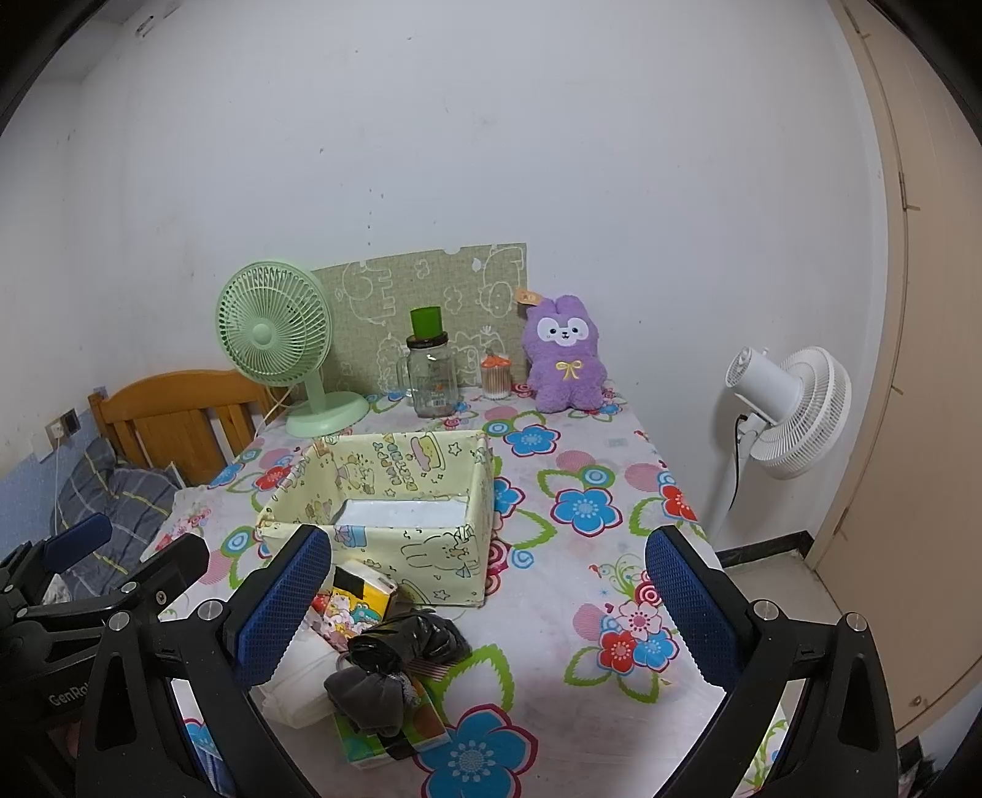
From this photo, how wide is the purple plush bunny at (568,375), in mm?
My estimate is 119 mm.
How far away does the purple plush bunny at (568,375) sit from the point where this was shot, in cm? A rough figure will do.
Around 62 cm.
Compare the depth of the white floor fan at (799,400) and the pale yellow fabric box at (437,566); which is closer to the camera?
The closer one is the pale yellow fabric box.
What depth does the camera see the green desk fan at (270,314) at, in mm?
Approximately 492 mm.
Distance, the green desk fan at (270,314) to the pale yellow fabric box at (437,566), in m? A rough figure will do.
I get 0.45 m.
